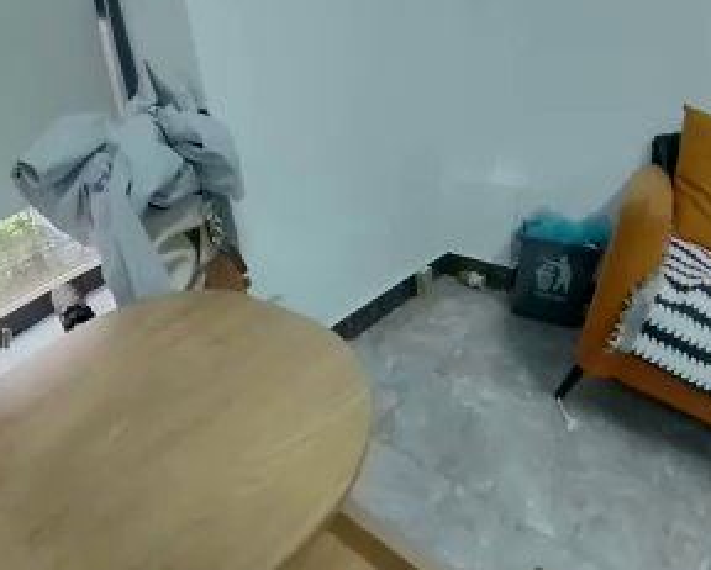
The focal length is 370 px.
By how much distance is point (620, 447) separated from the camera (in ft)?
2.51

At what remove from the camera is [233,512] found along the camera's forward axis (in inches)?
8.36

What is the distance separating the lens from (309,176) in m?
0.89

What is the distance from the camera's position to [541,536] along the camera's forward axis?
0.58 metres

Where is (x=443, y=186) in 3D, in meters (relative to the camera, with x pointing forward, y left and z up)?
(1.399, -0.313, 0.358)

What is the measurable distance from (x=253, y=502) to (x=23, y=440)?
0.28 m

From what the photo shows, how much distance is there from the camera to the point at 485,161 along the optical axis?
4.504 feet

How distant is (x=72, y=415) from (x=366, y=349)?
35.92 inches

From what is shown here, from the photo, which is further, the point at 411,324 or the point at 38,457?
the point at 411,324

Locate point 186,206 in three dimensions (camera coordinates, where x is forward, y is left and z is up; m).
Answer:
(0.594, 0.270, 0.140)

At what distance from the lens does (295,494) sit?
0.741ft

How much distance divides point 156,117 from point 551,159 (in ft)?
3.92

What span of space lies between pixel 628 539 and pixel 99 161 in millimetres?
1174

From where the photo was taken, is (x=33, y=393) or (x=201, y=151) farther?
(x=201, y=151)

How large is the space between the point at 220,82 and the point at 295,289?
19.05 inches

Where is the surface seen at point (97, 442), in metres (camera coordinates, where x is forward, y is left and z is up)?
(0.271, 0.237, -0.134)

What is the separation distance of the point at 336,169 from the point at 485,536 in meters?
0.88

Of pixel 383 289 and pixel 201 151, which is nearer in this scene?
pixel 201 151

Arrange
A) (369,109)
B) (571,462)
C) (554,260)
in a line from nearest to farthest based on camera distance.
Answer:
(571,462) < (369,109) < (554,260)

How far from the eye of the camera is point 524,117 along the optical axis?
1254 mm

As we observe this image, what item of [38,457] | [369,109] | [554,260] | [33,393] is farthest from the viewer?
[554,260]

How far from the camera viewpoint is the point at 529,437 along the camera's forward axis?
0.81 metres

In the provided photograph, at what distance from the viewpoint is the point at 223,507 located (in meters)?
0.22
